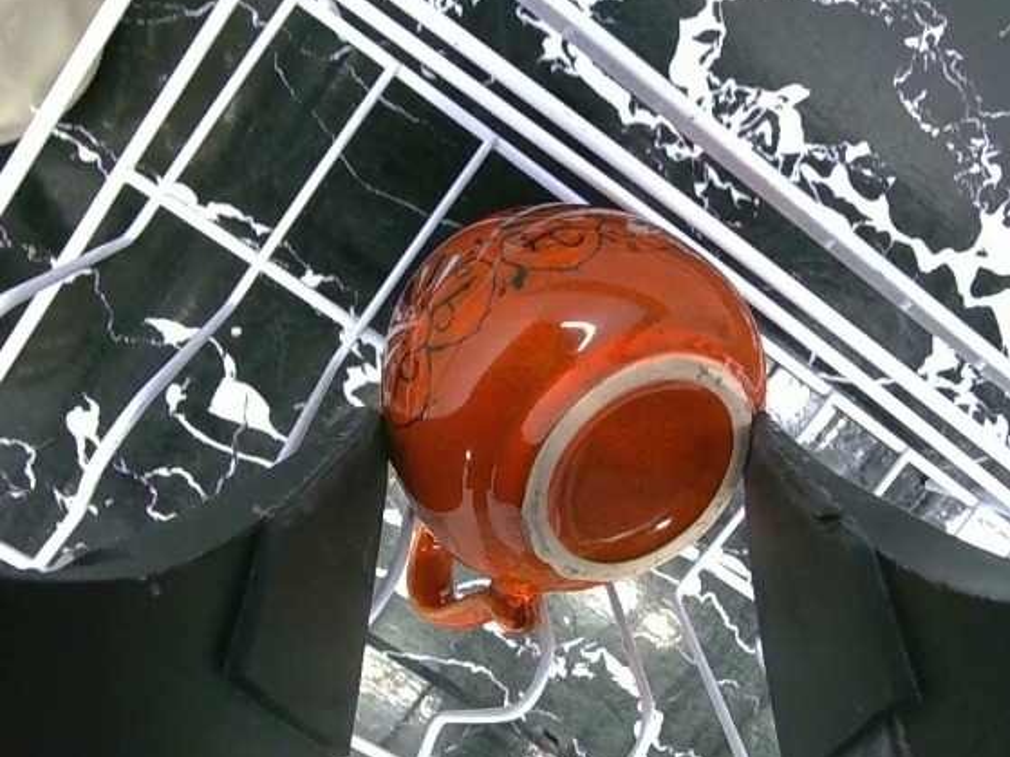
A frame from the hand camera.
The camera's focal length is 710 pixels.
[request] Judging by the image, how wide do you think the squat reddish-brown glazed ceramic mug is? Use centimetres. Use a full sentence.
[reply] From the image, the width of the squat reddish-brown glazed ceramic mug is estimated at 7.5 cm.
